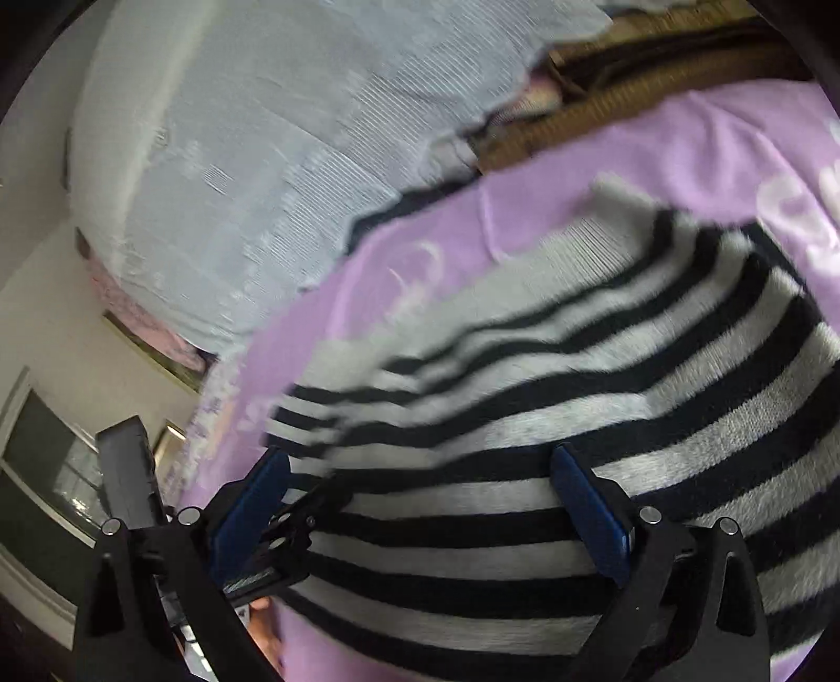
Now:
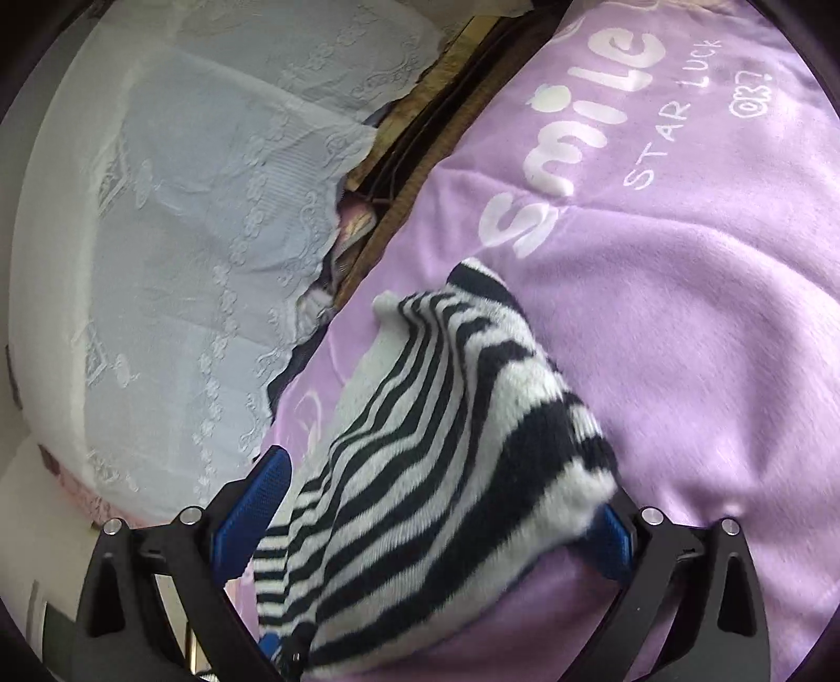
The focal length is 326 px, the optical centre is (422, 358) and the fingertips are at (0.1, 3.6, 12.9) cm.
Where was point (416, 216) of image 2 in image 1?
[671, 129]
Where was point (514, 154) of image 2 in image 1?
[810, 156]
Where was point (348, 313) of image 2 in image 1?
[525, 180]
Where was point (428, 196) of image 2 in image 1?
[694, 121]
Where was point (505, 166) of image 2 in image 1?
[799, 159]
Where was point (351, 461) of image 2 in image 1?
[530, 385]
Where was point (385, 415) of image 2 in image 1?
[592, 339]
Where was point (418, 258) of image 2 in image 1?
[667, 170]
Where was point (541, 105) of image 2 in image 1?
out of view
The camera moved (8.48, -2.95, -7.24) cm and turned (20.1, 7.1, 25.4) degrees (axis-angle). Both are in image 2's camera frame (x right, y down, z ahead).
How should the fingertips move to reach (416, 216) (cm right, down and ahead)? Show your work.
Same point in image 1: (671, 129)
Lens distortion: too large to triangulate
Depth by eye ≈ 28.4 cm
Right of the camera ≈ -0.6 cm
Down from the camera ≈ -13.3 cm
From the fingertips = (right, down, depth) − fingertips = (-0.6, -13.3, 28.4) − (0.1, 3.6, 12.9) = (-0.7, -16.9, 15.5) cm
Between the fingers? no
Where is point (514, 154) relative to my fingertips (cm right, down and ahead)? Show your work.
Same point in image 1: (810, 156)
Lens distortion: too large to triangulate
Depth by eye ≈ 19.2 cm
Right of the camera ≈ 6.5 cm
Down from the camera ≈ -14.5 cm
From the fingertips = (right, down, depth) − fingertips = (6.5, -14.5, 19.2) − (0.1, 3.6, 12.9) = (6.4, -18.1, 6.3) cm
Between the fingers? no
